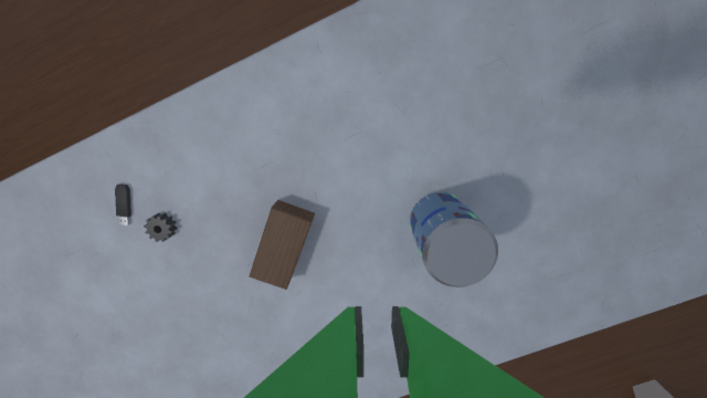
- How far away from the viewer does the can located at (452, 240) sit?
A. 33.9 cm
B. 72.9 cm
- A. 33.9 cm
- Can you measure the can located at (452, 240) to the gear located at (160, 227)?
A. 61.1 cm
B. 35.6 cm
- B. 35.6 cm
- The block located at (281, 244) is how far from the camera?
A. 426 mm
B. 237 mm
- A. 426 mm
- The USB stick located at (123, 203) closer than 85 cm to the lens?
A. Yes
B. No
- A. Yes
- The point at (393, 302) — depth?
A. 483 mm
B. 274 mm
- A. 483 mm
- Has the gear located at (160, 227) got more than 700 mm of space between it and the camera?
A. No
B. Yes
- A. No
